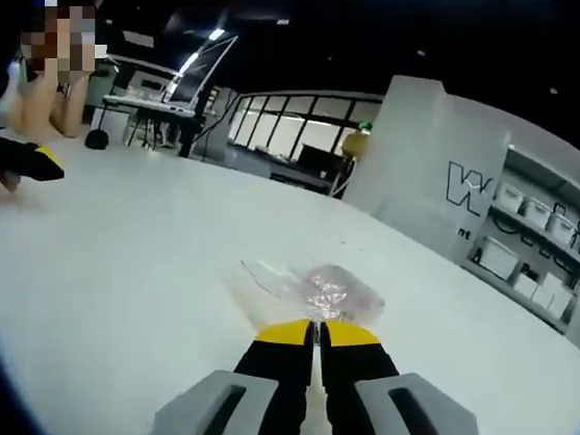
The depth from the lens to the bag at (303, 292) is 19.6 cm.
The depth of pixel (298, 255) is 27.4 cm.
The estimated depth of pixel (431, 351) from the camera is 15.1 cm.
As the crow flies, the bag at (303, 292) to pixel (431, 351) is 14.3 cm.
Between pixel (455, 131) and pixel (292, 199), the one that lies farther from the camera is pixel (455, 131).
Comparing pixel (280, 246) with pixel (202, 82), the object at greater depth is pixel (202, 82).
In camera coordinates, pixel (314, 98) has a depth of 422.5 cm.
